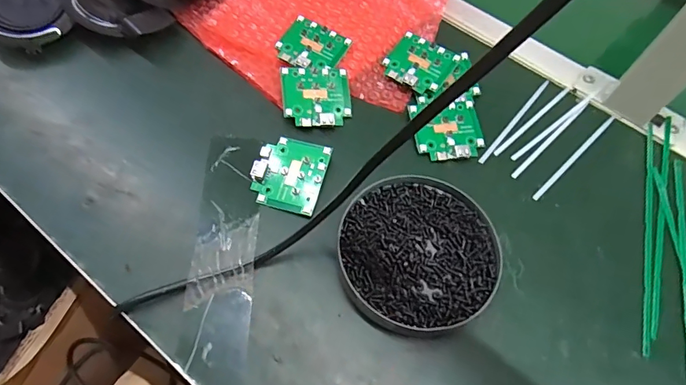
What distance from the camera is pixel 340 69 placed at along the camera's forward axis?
15.57 inches

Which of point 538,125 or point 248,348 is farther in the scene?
point 538,125

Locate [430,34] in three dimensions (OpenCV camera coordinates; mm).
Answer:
(82, -149, 425)

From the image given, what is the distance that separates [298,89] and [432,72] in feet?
0.406

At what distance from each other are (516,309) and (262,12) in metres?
0.335

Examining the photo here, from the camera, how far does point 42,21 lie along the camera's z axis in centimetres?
38.6

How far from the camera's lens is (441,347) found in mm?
307

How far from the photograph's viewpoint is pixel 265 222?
33.5 cm

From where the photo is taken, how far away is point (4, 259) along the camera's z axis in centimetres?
75.7

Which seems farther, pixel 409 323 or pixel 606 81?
pixel 606 81

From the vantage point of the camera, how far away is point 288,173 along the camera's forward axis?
350 mm

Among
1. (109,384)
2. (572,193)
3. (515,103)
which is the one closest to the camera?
(572,193)

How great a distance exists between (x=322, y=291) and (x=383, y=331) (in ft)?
0.163

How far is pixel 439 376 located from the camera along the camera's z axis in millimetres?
296

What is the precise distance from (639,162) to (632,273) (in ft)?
0.356

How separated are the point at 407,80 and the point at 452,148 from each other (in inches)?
2.95

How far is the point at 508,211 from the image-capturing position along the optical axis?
35.9cm

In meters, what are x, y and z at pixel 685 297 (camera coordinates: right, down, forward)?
(0.251, 0.077, 0.335)

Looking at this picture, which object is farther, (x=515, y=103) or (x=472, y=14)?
(x=472, y=14)

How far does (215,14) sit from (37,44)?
0.154 m

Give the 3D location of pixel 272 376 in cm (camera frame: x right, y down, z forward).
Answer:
(-4.5, 11.8, 28.7)

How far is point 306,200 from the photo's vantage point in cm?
34.3

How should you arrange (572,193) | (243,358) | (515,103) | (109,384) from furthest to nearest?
(109,384) > (515,103) > (572,193) > (243,358)
